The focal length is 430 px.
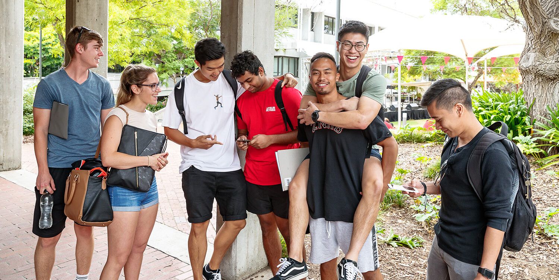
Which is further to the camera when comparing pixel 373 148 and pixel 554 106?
pixel 554 106

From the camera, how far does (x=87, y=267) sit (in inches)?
148

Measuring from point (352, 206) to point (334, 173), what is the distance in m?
0.27

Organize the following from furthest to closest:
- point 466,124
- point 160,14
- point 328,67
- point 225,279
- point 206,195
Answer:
1. point 160,14
2. point 225,279
3. point 206,195
4. point 328,67
5. point 466,124

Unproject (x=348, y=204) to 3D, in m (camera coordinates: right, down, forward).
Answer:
(0.50, 0.46, 3.06)

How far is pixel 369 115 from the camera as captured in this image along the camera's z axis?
291 cm

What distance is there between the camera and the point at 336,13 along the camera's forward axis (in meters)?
7.24

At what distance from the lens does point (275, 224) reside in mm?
3805

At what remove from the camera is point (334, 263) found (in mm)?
3355

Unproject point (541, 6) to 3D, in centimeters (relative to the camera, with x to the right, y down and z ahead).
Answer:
(506, -257, 826)

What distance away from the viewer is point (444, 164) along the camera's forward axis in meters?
2.74

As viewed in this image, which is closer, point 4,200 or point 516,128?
point 4,200

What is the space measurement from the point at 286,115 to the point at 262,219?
956 millimetres

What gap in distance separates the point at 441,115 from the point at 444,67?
27.7 meters

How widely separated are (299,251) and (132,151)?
4.57ft

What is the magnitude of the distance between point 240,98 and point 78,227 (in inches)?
70.8

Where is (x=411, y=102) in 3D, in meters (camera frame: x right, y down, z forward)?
(10.26, -2.92, 33.31)

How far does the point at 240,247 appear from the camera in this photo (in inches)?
166

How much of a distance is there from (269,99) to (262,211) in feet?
3.13

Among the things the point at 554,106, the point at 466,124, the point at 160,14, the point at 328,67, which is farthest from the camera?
the point at 160,14

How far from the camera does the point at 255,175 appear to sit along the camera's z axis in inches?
144

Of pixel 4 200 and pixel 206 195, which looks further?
pixel 4 200

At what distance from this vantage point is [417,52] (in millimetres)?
28922
